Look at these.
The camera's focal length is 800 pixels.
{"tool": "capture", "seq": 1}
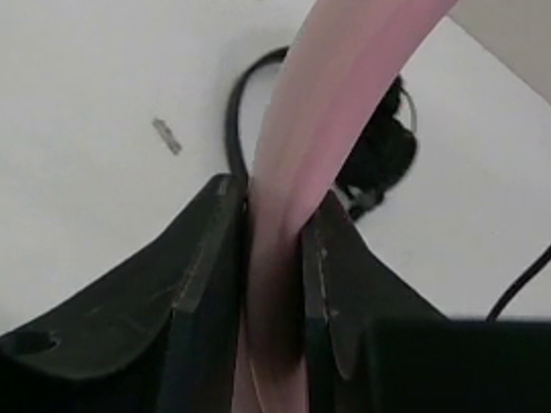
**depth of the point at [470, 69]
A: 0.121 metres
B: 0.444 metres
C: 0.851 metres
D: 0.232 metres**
C: 0.851 metres

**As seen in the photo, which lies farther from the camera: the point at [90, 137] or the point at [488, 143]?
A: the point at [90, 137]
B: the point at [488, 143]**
B: the point at [488, 143]

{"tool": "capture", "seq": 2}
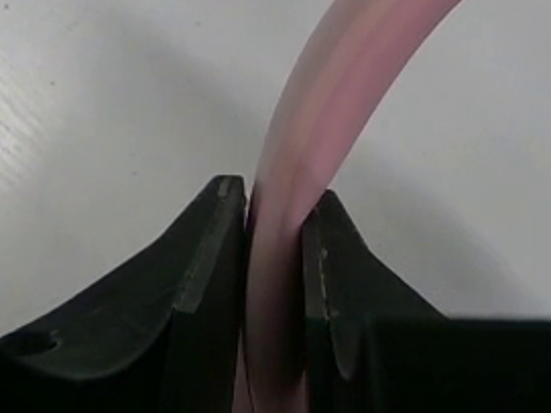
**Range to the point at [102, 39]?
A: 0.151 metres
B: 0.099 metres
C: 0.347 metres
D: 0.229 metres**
C: 0.347 metres

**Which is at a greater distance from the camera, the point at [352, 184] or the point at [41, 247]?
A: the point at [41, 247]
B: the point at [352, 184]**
B: the point at [352, 184]

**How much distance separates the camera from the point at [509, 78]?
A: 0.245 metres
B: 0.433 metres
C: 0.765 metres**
B: 0.433 metres

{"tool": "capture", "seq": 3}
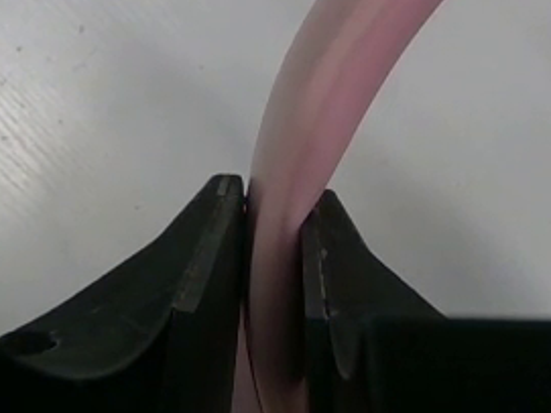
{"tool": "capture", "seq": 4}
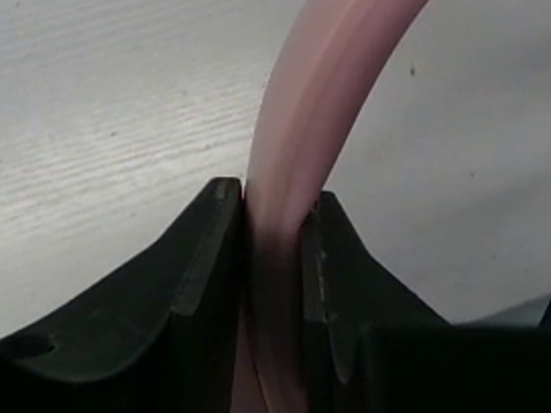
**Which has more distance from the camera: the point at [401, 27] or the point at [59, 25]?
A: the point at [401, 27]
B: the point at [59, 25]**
B: the point at [59, 25]

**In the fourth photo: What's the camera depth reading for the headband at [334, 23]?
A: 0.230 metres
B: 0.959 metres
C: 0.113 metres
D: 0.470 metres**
C: 0.113 metres

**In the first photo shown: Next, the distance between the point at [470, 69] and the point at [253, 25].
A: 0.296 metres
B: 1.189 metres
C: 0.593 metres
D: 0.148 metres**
A: 0.296 metres

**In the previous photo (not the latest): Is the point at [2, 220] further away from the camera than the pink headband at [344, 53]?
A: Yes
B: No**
A: Yes

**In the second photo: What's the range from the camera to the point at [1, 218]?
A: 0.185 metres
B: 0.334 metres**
B: 0.334 metres

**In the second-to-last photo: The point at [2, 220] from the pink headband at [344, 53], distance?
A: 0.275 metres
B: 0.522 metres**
A: 0.275 metres

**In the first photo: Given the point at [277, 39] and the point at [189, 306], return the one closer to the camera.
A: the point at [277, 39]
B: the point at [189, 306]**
B: the point at [189, 306]

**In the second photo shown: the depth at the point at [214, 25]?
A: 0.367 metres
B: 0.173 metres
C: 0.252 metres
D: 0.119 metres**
A: 0.367 metres

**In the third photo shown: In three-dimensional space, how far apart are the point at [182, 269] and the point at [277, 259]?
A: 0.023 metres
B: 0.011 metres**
A: 0.023 metres

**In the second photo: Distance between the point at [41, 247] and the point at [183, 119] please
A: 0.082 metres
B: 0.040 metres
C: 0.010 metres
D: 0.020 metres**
A: 0.082 metres

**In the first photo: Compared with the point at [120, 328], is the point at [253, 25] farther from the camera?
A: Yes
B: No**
A: Yes

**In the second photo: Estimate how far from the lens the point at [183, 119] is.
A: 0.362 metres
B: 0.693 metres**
A: 0.362 metres

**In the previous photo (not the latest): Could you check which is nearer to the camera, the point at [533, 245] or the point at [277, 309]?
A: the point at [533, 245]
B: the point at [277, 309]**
B: the point at [277, 309]

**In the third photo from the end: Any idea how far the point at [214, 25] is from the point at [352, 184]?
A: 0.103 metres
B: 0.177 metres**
A: 0.103 metres

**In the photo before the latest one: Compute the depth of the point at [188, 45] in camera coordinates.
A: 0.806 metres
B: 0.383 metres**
B: 0.383 metres

